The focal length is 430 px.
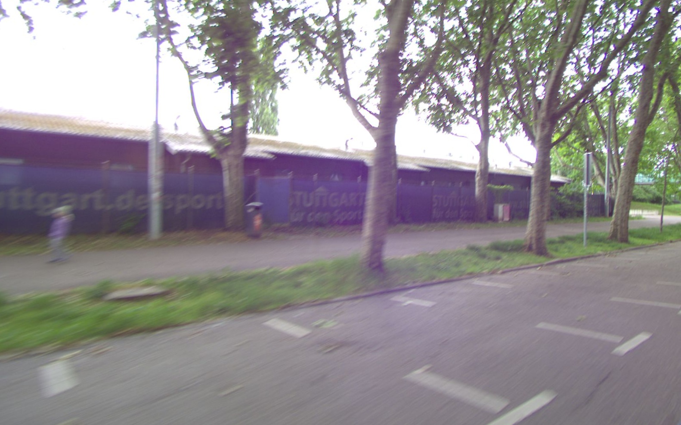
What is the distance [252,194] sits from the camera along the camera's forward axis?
16.2 metres

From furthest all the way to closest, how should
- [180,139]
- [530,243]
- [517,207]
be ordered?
[517,207] > [180,139] > [530,243]

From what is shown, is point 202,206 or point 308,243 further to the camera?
point 202,206

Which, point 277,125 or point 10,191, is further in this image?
point 277,125

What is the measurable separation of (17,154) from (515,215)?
25870mm

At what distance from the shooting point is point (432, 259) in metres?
11.4

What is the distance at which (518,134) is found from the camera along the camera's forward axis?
40.9 meters

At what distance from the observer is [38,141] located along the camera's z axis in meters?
16.3

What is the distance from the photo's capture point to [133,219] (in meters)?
13.7

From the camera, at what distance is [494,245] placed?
45.0 ft

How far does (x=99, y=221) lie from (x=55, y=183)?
1525 mm

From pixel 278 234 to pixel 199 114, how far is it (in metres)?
4.75

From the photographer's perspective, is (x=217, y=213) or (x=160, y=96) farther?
(x=217, y=213)

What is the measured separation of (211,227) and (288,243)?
3.85 meters

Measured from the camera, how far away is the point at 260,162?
20.3 meters

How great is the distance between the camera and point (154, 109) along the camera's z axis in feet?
41.7

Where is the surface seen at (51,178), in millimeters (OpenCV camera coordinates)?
(-8049, -922, 12304)

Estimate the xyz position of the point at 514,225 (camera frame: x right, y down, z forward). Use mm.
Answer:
(9273, 669, 22386)

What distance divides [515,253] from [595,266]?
2.42 meters

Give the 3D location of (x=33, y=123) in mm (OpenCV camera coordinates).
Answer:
(-11631, -3246, 16682)

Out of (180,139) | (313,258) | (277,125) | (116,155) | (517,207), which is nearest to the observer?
(313,258)

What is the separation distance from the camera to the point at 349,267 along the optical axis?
8.98 meters

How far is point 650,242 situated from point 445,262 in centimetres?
1279
